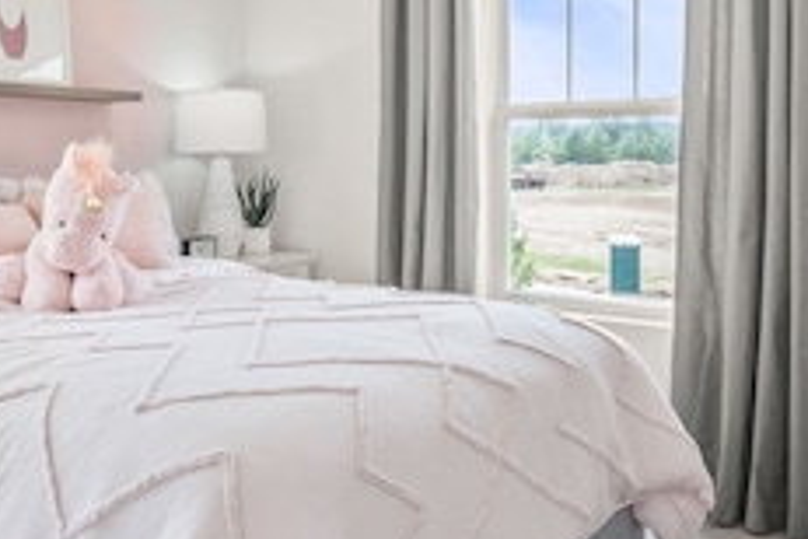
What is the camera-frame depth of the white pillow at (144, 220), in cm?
332.4
